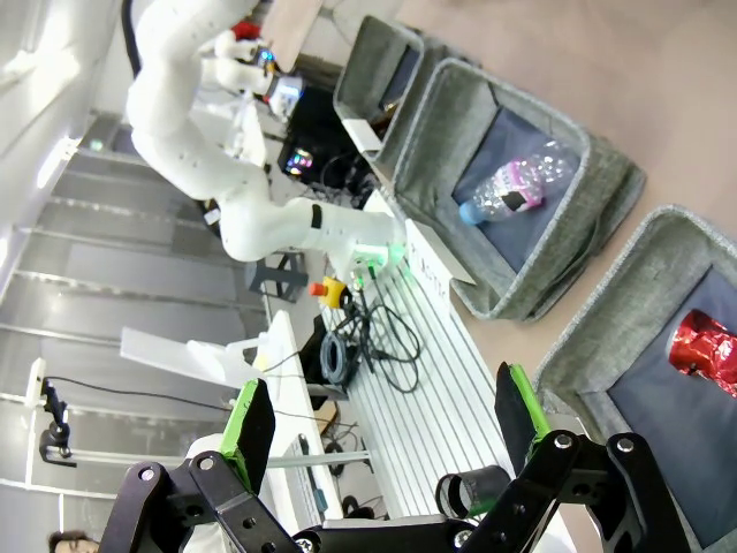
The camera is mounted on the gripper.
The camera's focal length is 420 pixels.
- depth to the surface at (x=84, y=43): 2.8 metres
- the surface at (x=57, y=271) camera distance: 2.6 metres
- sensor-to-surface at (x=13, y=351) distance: 2.1 metres
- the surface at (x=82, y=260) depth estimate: 2.9 metres
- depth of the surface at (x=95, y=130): 3.9 metres
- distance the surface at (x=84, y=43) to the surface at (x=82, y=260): 2.1 metres
